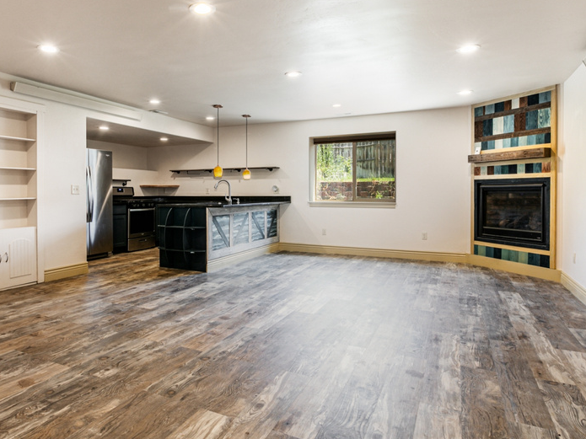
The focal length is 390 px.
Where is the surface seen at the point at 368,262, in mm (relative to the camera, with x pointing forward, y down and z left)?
(6418, 665, -1143)

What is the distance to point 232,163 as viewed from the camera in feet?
25.8

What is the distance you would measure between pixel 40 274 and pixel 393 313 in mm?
4023

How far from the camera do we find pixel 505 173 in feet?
19.5

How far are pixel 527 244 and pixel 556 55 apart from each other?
2.53 m

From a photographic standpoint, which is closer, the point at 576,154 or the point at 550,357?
the point at 550,357

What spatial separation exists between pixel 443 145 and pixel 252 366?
5.31m

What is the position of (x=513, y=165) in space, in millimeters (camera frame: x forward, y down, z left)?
(5829, -747, -2956)

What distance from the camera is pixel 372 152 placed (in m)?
7.20

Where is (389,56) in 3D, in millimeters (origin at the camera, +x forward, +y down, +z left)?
(3957, -1597, -918)

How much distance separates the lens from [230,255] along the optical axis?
5942 mm

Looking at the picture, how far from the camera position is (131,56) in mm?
3627

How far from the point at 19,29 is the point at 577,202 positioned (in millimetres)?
5600

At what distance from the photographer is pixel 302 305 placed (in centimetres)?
385

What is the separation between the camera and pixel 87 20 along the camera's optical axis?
2817 mm

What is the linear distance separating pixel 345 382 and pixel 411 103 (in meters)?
4.86

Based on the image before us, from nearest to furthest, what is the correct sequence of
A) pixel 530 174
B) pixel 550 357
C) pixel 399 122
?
pixel 550 357 → pixel 530 174 → pixel 399 122

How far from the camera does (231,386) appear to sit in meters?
2.18

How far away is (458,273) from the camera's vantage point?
18.7ft

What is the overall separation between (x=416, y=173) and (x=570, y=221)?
2.33 m

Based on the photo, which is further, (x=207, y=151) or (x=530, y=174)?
(x=207, y=151)

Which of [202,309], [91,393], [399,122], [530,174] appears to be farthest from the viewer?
[399,122]

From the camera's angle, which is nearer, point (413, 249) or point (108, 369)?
point (108, 369)
